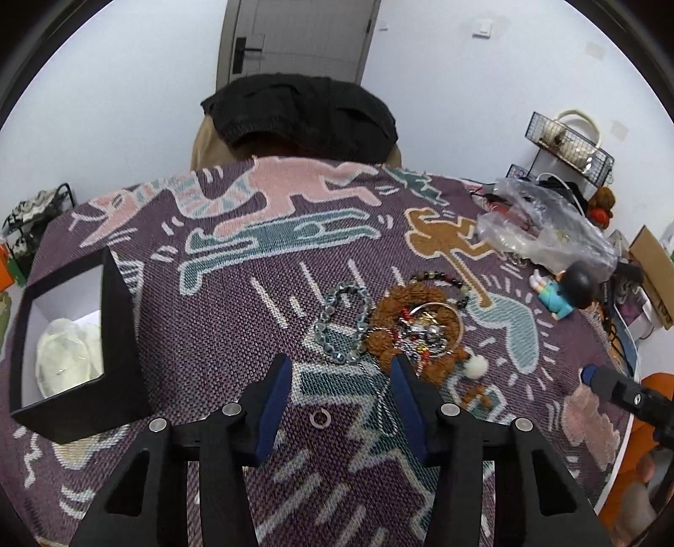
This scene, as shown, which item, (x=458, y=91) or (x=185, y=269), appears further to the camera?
(x=458, y=91)

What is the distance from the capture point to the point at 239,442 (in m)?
0.065

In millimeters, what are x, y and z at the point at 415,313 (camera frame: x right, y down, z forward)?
(65, 18, 214)

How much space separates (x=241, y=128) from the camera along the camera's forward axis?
0.403 metres

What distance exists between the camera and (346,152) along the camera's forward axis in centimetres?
53.1

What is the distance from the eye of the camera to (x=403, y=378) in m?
0.097

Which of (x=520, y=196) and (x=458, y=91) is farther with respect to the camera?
(x=458, y=91)

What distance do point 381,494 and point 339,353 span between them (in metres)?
0.106

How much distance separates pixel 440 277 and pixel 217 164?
0.467 metres

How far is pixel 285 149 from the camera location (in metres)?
0.515

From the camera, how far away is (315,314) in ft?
0.684

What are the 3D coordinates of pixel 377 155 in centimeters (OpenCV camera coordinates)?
(9.2, -33.0, 55.5)

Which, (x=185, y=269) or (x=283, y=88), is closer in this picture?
(x=185, y=269)

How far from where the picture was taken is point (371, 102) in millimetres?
534

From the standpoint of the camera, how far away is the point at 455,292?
0.846 ft

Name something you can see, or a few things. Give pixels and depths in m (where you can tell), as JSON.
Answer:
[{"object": "white bead", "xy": [476, 365], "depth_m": 0.164}, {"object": "black box", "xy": [118, 337], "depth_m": 0.118}, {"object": "dark jacket", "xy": [303, 110], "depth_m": 0.484}, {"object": "brown seed-bead bracelet", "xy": [439, 276]}, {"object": "clear crystal bracelet", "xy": [343, 322]}, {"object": "small silver ring", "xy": [320, 419]}]

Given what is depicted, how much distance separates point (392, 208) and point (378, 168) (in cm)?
10.6

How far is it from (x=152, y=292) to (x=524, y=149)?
1.036 meters
